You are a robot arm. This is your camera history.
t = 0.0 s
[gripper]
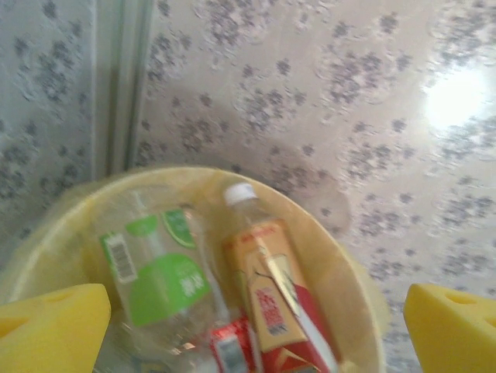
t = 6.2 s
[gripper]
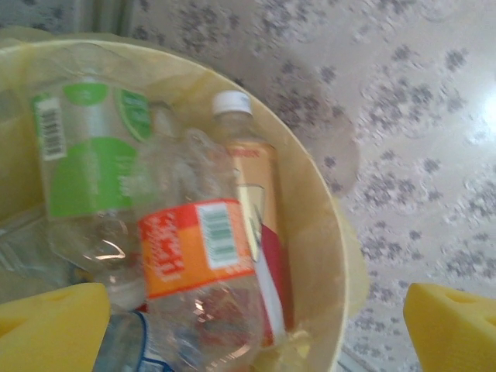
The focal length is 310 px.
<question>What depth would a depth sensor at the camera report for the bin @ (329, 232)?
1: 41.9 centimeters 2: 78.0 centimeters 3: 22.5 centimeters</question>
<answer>3</answer>
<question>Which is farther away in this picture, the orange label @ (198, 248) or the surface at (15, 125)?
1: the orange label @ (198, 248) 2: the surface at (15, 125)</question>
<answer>2</answer>
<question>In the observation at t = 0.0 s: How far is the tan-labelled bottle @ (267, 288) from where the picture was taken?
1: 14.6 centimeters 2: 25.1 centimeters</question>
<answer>2</answer>
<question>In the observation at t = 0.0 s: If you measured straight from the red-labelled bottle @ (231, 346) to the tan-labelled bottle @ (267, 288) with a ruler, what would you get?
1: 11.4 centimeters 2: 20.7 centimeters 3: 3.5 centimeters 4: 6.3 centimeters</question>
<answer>4</answer>
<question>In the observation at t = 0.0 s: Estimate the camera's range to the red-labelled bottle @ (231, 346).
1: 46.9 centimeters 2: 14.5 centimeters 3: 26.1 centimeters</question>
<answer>3</answer>
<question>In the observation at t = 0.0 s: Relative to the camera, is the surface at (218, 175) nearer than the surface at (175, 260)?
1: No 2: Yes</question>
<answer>1</answer>
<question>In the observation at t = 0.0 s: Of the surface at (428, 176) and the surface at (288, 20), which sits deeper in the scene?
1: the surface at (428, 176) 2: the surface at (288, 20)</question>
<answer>1</answer>
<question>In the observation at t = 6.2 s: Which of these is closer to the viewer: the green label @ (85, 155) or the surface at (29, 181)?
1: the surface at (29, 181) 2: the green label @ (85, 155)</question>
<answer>2</answer>
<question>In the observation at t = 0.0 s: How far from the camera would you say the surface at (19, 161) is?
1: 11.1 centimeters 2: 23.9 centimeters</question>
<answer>2</answer>
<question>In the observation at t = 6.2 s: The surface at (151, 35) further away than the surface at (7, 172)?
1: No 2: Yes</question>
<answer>2</answer>
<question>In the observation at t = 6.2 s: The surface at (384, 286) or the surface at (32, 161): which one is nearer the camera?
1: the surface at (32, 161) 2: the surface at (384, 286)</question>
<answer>1</answer>
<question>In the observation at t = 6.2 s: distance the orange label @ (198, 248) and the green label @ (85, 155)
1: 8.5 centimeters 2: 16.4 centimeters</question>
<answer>1</answer>
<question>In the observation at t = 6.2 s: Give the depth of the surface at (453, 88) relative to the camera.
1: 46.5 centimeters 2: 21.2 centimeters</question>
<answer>2</answer>
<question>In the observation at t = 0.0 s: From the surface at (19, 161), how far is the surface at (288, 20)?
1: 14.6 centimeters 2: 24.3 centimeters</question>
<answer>2</answer>
